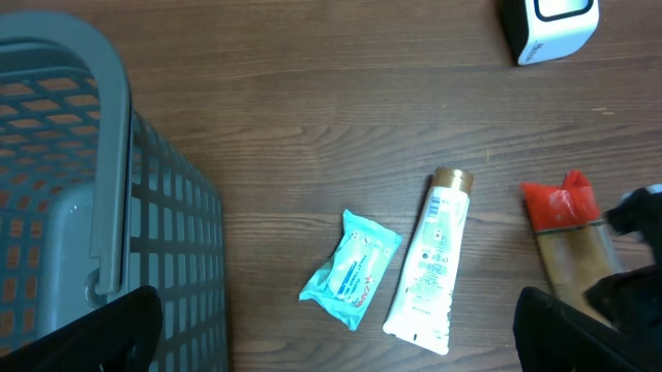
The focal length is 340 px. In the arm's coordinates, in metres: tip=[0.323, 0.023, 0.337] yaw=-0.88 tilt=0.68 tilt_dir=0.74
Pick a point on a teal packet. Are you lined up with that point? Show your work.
Teal packet: at (341, 285)
Going straight down, the gripper lands at: (343, 274)
Error right in the picture ≈ -0.001 m
Error up in the picture ≈ -0.014 m
Picture right, in the arm's axes = (cos(yaw), sin(yaw)) = (cos(-0.88), sin(-0.88)) = (0.637, -0.771)
Picture up, in the arm's axes = (-sin(yaw), cos(yaw)) = (0.771, 0.637)
Move = error right * picture right + error up * picture up = -0.001 * (0.637, -0.771) + (-0.014) * (0.771, 0.637) = (-0.011, -0.008) m
Goal = tip + move = (0.323, 0.023) + (-0.011, -0.008) = (0.312, 0.015) m
Distance to move = sqrt((-0.011)^2 + (-0.008)^2) = 0.014 m
Lined up (within 0.02 m)? 0.014 < 0.02, so yes
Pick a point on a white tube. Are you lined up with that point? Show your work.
White tube: at (419, 314)
Going straight down, the gripper lands at: (343, 274)
Error right in the picture ≈ 0.088 m
Error up in the picture ≈ -0.046 m
Picture right, in the arm's axes = (cos(yaw), sin(yaw)) = (cos(-0.88), sin(-0.88)) = (0.637, -0.771)
Picture up, in the arm's axes = (-sin(yaw), cos(yaw)) = (0.771, 0.637)
Move = error right * picture right + error up * picture up = 0.088 * (0.637, -0.771) + (-0.046) * (0.771, 0.637) = (0.021, -0.097) m
Goal = tip + move = (0.323, 0.023) + (0.021, -0.097) = (0.344, -0.074) m
Distance to move = sqrt(0.021^2 + (-0.097)^2) = 0.099 m
Lined up (within 0.02 m)? 0.099 >= 0.02, so no
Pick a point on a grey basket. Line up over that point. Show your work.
Grey basket: at (111, 228)
Going straight down, the gripper lands at: (343, 274)
Error right in the picture ≈ -0.114 m
Error up in the picture ≈ 0.028 m
Picture right, in the arm's axes = (cos(yaw), sin(yaw)) = (cos(-0.88), sin(-0.88)) = (0.637, -0.771)
Picture up, in the arm's axes = (-sin(yaw), cos(yaw)) = (0.771, 0.637)
Move = error right * picture right + error up * picture up = -0.114 * (0.637, -0.771) + 0.028 * (0.771, 0.637) = (-0.051, 0.106) m
Goal = tip + move = (0.323, 0.023) + (-0.051, 0.106) = (0.272, 0.129) m
Distance to move = sqrt((-0.051)^2 + 0.106^2) = 0.118 m
Lined up before the move (within 0.02 m)? 0.118 >= 0.02, so no
